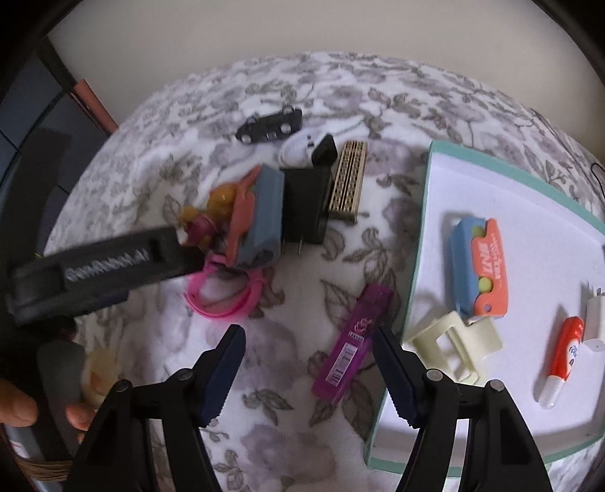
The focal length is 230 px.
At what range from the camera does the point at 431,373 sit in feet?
0.224

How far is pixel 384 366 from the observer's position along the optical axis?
0.088 m

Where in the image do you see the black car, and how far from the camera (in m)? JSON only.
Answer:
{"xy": [270, 123], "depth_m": 0.199}

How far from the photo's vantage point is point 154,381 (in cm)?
15.3

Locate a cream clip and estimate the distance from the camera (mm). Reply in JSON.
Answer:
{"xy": [454, 344], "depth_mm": 116}

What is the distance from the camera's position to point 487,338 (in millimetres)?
94

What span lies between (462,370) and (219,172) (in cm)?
27.5

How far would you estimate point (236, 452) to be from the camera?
12.3 cm

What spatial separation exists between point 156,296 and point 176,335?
0.046 meters

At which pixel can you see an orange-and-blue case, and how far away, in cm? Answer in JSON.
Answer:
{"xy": [480, 265], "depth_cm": 11.4}

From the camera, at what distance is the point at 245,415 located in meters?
0.133

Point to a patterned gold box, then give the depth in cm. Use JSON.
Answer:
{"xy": [346, 182], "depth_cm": 16.5}

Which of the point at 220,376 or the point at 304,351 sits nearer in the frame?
the point at 220,376

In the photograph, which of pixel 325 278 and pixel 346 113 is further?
pixel 346 113

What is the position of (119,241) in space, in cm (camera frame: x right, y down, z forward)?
(-7.4, -1.0, 6.9)

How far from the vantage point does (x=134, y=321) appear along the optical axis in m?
0.179

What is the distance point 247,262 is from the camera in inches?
5.15

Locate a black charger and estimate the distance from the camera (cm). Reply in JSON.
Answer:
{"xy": [306, 204], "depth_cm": 15.0}

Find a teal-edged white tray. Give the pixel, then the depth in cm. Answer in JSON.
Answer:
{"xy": [492, 182], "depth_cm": 14.7}

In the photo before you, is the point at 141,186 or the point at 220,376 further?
the point at 141,186

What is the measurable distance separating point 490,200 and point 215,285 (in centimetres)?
24.1

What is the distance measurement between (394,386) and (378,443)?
2.96 inches

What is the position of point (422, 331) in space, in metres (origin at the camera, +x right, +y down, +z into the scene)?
(0.061, 0.034, 0.109)
